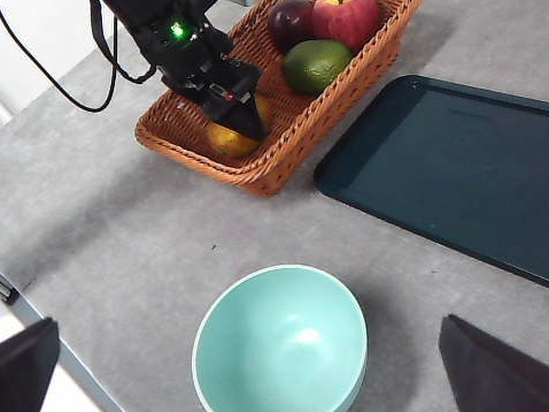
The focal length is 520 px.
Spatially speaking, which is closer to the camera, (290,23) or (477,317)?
(477,317)

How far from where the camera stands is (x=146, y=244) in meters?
0.51

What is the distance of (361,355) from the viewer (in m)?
0.32

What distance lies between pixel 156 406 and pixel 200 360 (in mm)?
82

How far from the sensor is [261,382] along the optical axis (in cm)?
37.5

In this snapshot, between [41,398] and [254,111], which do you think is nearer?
[41,398]

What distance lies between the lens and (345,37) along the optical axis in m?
0.53

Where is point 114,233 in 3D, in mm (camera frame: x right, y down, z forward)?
(-170, 29, 541)

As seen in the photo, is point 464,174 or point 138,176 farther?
point 138,176

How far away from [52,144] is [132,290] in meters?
0.32

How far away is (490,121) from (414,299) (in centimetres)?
18.4

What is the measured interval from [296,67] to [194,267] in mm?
225

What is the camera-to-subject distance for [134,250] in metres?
0.52

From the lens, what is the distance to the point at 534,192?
0.41m

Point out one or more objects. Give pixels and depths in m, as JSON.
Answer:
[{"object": "desk", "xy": [101, 221], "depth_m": 0.559}, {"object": "red fruit", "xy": [347, 14], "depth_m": 0.522}, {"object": "dark tray", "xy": [481, 181], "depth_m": 0.429}, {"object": "mint bowl", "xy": [279, 353], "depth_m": 0.388}]

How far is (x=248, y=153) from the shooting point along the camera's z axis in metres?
0.53

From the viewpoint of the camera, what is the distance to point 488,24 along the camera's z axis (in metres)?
0.55

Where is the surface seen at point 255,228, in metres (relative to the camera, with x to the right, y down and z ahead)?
(-0.018, 0.021, 0.481)
